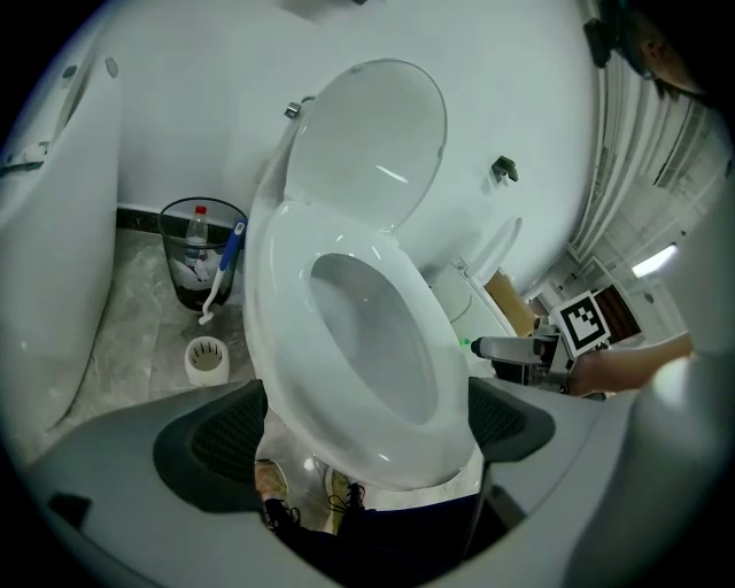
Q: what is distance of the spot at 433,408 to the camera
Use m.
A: 0.216
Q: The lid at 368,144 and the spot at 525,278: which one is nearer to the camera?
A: lid at 368,144
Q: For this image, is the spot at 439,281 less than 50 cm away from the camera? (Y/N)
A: N
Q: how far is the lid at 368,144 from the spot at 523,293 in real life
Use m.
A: 5.256
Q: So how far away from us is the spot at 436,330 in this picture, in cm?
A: 31.5
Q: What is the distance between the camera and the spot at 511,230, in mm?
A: 928
